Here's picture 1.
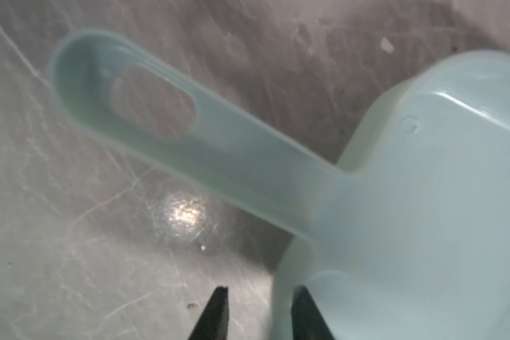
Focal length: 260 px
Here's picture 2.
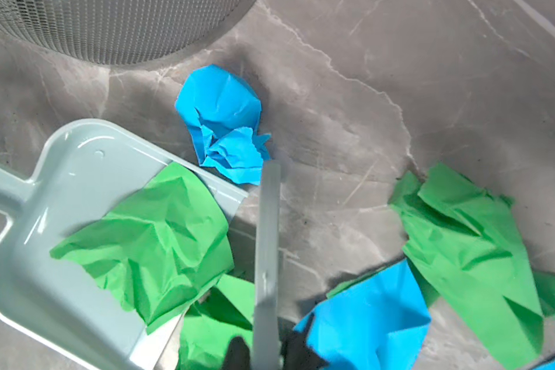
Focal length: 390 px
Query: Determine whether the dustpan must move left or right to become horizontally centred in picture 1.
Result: left
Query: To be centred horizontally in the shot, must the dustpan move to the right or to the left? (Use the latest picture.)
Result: right
